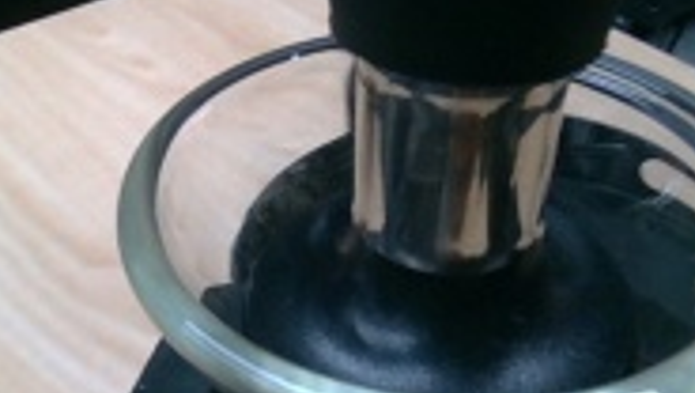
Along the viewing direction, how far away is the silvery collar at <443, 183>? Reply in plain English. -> Somewhere near 2.7 inches.
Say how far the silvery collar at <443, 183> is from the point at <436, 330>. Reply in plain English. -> ~0.5 inches
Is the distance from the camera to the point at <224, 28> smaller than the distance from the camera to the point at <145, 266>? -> No.
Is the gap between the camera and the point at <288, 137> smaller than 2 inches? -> No.
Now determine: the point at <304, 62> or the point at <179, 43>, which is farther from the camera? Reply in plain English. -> The point at <179, 43> is further away.
